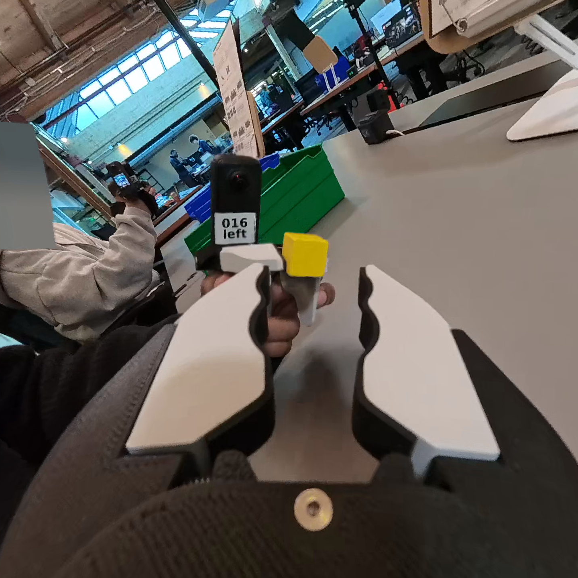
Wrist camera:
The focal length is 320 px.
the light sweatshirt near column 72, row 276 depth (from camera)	96.7 cm.
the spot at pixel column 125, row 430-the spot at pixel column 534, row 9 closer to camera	The spot at pixel column 125, row 430.
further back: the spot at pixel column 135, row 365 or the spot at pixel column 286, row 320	The spot at pixel column 286, row 320.
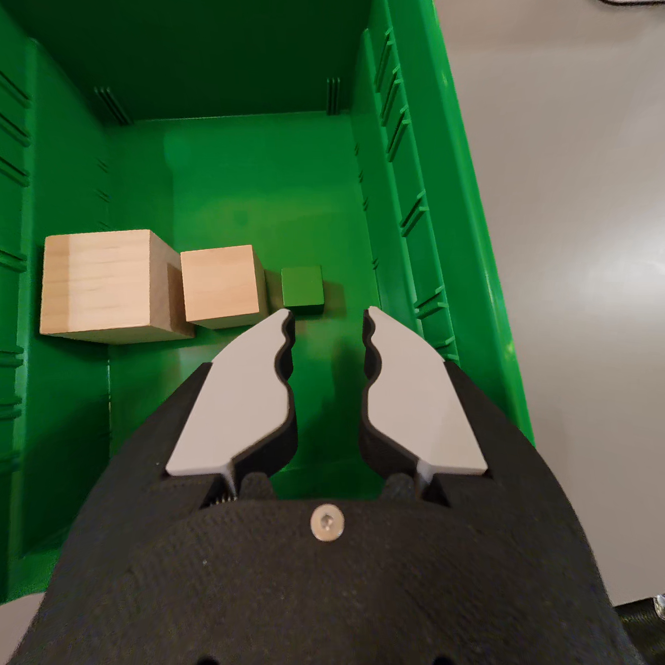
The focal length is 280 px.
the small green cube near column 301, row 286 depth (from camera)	17.0 cm.
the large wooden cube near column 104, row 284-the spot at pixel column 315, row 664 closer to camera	The spot at pixel column 315, row 664.
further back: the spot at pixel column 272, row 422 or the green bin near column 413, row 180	The green bin near column 413, row 180.
